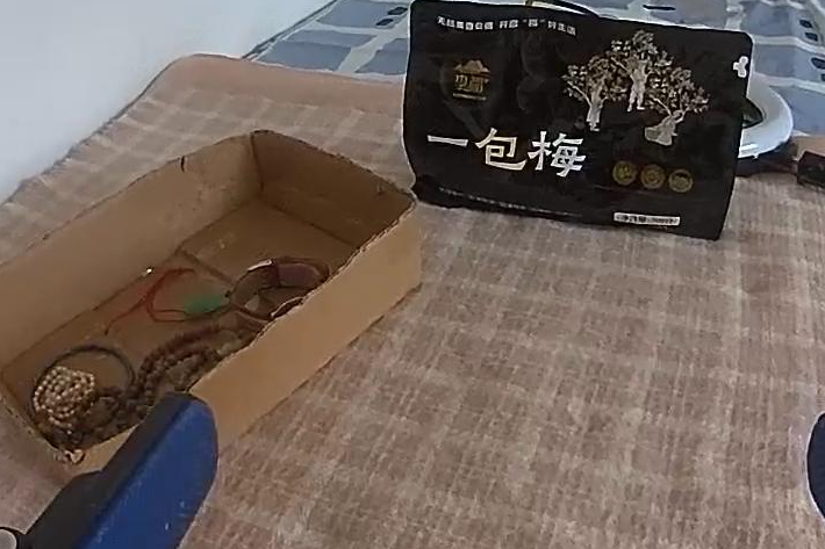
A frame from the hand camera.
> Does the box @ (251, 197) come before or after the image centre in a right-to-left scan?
after
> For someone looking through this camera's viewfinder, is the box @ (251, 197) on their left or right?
left
